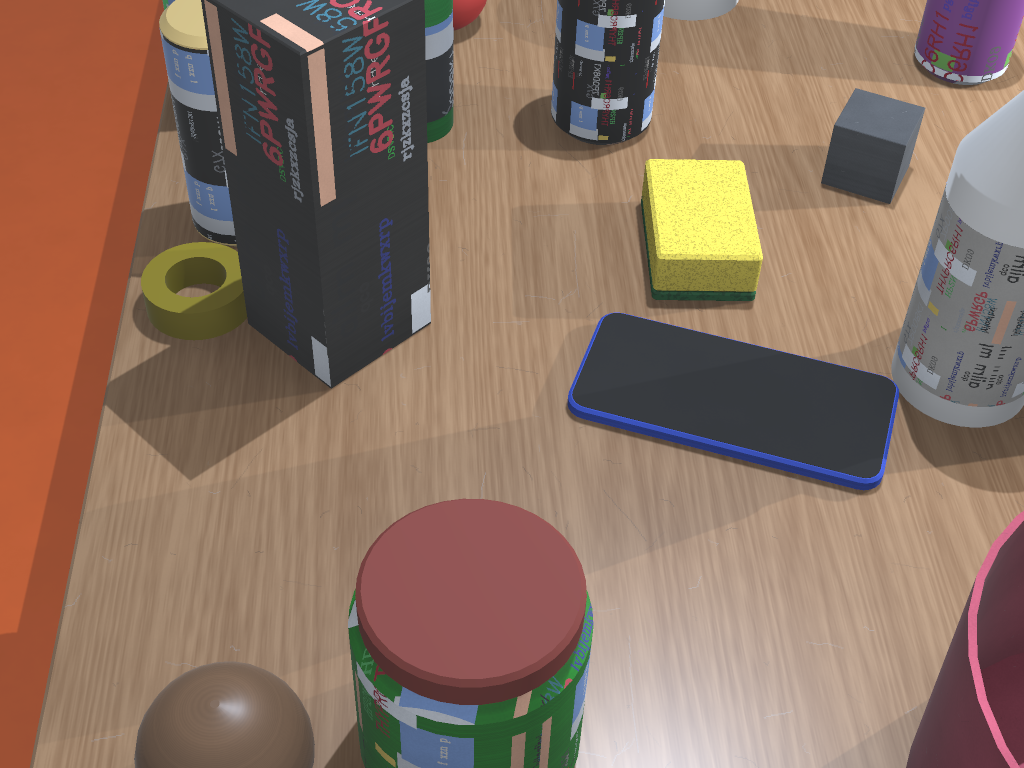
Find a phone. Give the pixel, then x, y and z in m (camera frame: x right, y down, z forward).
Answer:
(737,400), at (0.112, 0.008, 0.708)

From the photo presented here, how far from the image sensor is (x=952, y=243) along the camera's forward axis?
0.652 metres

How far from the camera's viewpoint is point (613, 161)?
2.812 feet

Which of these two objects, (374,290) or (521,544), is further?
(374,290)

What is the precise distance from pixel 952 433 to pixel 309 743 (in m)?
0.361

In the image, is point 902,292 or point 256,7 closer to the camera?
point 256,7

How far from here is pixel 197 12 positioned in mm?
712

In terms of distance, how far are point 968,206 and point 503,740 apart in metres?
0.321

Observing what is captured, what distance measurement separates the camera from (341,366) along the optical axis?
0.713 metres

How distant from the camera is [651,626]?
622mm

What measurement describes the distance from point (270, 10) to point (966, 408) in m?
0.382

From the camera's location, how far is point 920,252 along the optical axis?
0.805 m

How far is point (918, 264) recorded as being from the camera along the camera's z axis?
2.617 ft

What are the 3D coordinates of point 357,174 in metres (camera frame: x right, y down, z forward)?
(-0.070, -0.095, 0.644)

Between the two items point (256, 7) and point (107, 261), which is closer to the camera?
point (256, 7)

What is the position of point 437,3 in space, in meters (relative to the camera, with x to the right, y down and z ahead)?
(-0.042, -0.215, 0.801)

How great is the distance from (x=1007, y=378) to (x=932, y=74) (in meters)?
0.317

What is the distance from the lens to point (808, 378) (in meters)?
0.720
